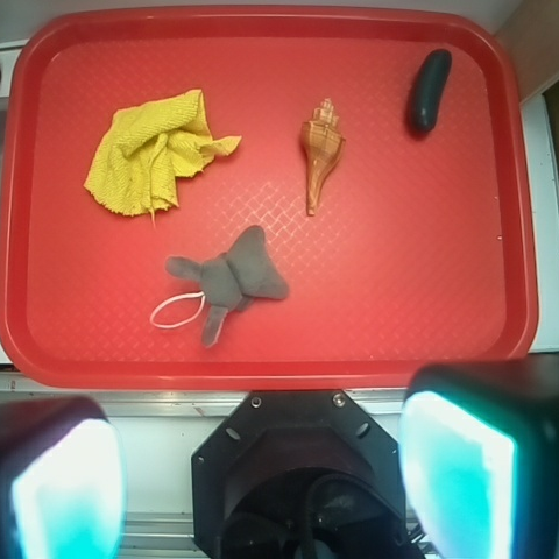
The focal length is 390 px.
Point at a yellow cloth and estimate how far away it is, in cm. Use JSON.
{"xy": [157, 142], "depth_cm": 26.5}
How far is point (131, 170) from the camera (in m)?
0.276
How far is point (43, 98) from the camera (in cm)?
29.6
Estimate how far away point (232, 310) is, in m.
0.261
